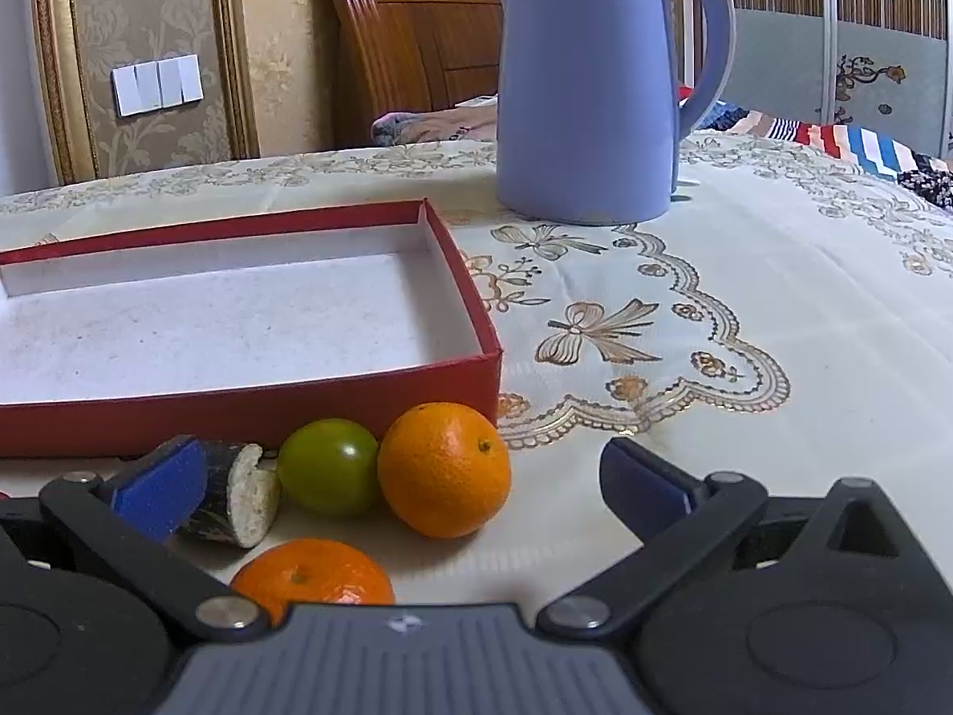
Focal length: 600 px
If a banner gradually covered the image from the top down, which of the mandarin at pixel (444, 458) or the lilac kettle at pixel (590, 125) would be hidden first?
The lilac kettle.
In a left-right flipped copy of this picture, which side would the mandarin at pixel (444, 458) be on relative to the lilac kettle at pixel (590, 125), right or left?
Right.
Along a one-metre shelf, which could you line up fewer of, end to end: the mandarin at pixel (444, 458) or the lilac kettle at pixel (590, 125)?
The lilac kettle.
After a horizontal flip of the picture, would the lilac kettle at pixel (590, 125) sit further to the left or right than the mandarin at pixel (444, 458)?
Left.
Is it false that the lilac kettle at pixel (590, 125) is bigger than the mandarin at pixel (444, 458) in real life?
No.
